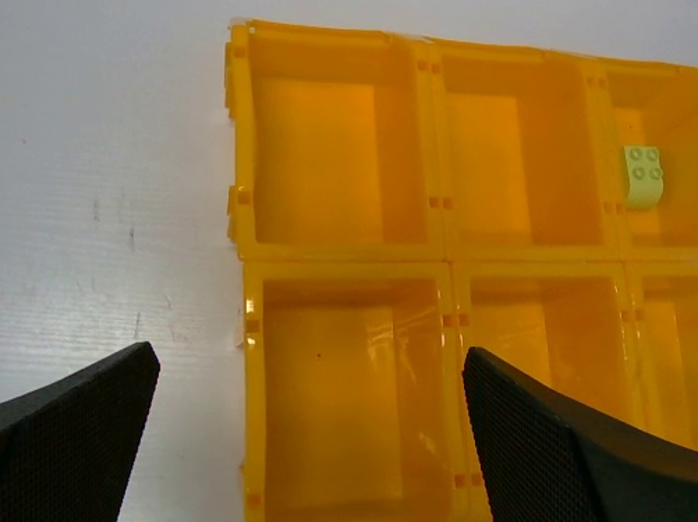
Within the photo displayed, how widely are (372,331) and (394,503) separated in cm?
11.3

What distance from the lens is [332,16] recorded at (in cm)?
42.4

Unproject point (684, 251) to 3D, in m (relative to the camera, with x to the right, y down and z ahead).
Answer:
(0.219, -0.006, 0.362)

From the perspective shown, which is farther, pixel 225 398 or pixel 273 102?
pixel 273 102

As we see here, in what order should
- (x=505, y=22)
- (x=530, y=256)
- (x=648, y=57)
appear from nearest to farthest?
(x=530, y=256) → (x=505, y=22) → (x=648, y=57)

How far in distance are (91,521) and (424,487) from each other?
0.251 meters

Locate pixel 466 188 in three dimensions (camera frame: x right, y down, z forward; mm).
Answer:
(88, -54, 417)

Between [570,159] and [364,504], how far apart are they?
27.1cm

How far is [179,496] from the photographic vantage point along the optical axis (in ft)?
1.066

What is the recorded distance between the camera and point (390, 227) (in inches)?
14.84

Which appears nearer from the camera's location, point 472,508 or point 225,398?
point 472,508

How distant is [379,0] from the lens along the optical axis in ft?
1.435

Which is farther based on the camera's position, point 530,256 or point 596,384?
point 596,384

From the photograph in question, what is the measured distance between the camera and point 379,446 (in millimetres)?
359

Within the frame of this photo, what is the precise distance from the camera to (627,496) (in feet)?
0.227

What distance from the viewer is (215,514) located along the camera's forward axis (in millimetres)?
327

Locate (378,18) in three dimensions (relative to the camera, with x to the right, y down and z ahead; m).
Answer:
(0.022, -0.188, 0.434)

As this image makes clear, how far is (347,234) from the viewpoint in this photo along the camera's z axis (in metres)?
0.386

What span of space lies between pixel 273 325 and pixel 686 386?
0.327 m

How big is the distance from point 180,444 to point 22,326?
0.121 m

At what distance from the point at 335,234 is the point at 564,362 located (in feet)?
0.610

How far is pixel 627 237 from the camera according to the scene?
0.354 meters

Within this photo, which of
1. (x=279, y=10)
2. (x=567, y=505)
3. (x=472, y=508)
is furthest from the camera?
(x=279, y=10)
